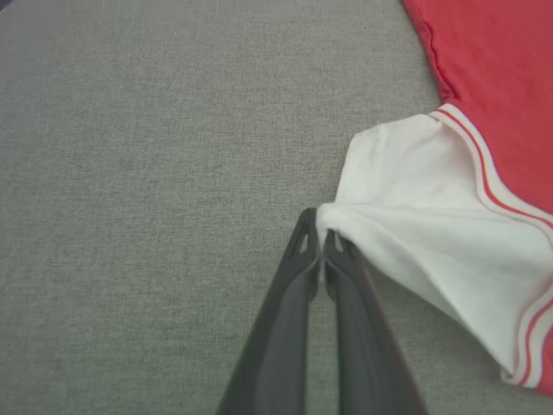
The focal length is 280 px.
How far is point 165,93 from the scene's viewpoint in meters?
0.181

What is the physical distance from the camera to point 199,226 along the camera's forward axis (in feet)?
0.475

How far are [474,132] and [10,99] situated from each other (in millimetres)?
291

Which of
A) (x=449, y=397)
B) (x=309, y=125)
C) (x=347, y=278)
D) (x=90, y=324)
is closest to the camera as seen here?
(x=347, y=278)

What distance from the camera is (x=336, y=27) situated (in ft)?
0.650

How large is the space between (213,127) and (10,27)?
228 mm

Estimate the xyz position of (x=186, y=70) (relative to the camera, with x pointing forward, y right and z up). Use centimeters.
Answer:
(18.9, -5.9, 9.1)

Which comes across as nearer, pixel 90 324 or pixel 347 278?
pixel 347 278

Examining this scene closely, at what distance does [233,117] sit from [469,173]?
0.446 feet

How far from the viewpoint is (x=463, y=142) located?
0.141 metres

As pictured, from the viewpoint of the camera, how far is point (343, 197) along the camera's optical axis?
0.136 metres

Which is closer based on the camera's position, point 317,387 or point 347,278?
point 347,278

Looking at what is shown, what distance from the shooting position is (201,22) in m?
0.212

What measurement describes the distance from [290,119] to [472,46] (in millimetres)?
148

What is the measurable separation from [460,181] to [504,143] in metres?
0.042

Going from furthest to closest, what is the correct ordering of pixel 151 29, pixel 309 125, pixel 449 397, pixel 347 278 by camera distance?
1. pixel 151 29
2. pixel 309 125
3. pixel 449 397
4. pixel 347 278

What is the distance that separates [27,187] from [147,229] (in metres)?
0.075

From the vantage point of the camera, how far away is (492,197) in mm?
129

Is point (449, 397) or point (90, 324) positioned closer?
point (449, 397)

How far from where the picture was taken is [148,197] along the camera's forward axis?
0.502ft

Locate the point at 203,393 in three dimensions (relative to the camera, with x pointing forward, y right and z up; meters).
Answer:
(0.122, -0.030, -0.078)

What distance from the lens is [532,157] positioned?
14.1cm

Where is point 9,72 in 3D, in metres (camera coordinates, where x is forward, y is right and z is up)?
(0.211, -0.192, 0.097)
